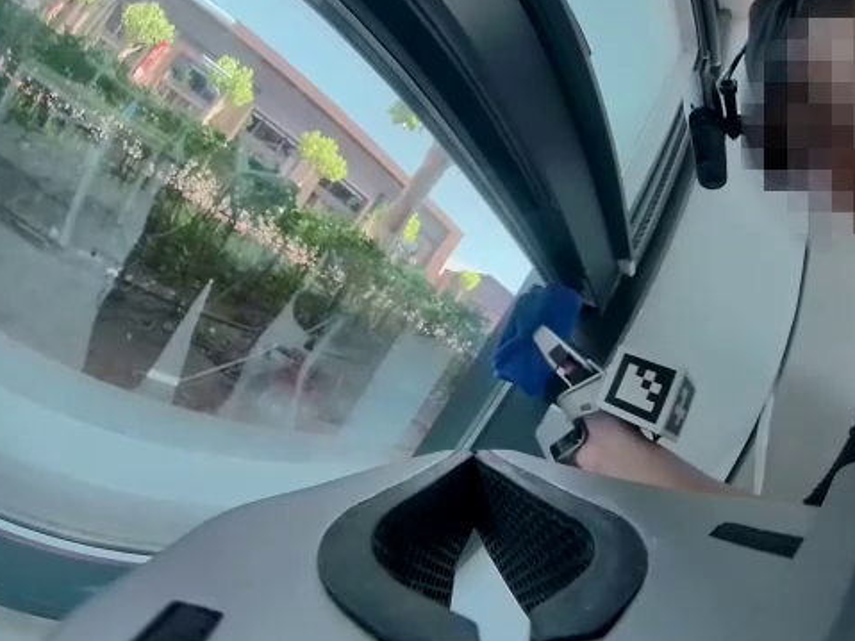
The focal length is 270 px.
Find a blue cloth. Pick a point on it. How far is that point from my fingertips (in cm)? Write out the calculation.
Where the fingertips would meet: at (485, 442), depth ≈ 11.0 cm
Blue cloth: at (554, 308), depth ≈ 34.3 cm
Ahead = object depth − fingertip depth = 34.3 − 11.0 = 23.3 cm
Right of the fingertips ≈ 10.6 cm
Down from the fingertips ≈ -6.7 cm
Total distance = √(ahead² + right² + down²) = √(23.3² + 10.6² + (-6.7)²) = 26.5 cm
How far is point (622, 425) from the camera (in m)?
0.22
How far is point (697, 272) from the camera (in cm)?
37.8
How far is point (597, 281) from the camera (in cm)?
36.0
